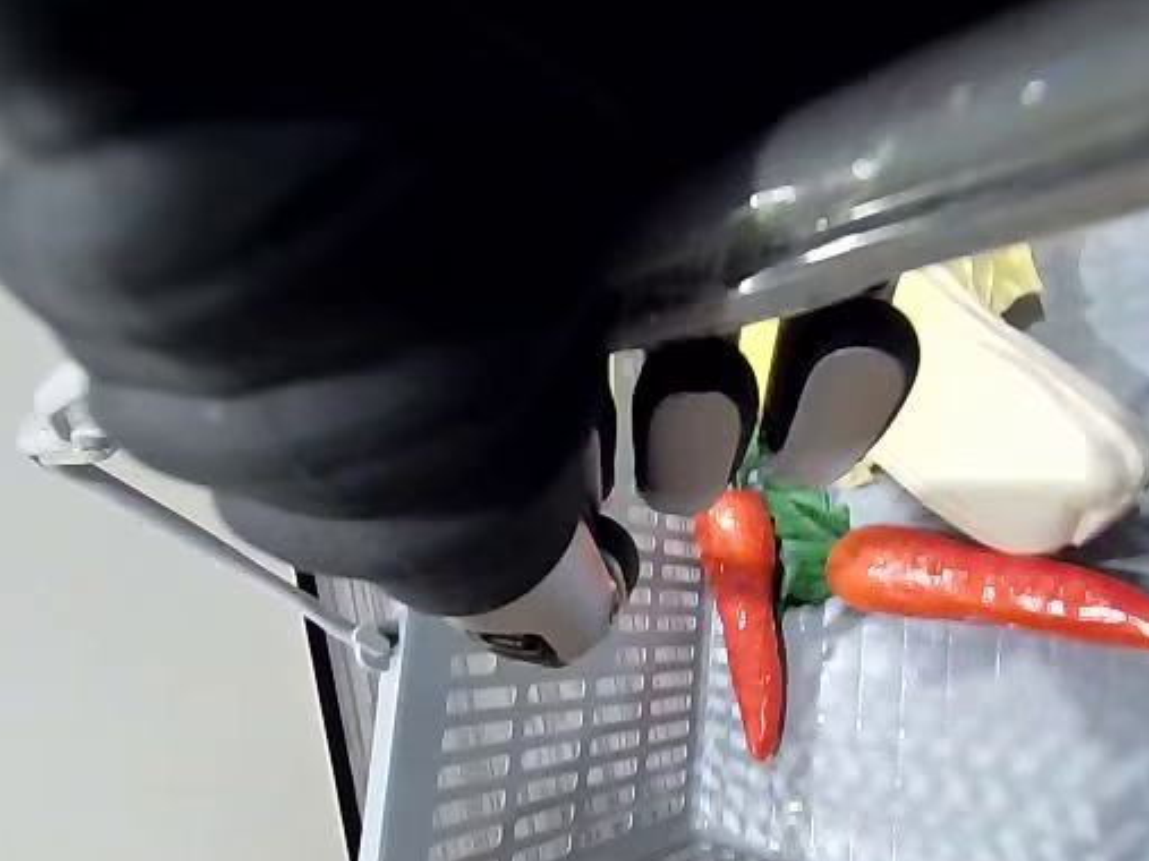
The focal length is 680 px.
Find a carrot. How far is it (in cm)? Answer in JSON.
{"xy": [891, 569], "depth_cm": 25.7}
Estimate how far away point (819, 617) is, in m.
0.313
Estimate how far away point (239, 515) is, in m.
0.072
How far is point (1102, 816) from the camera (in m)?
0.233
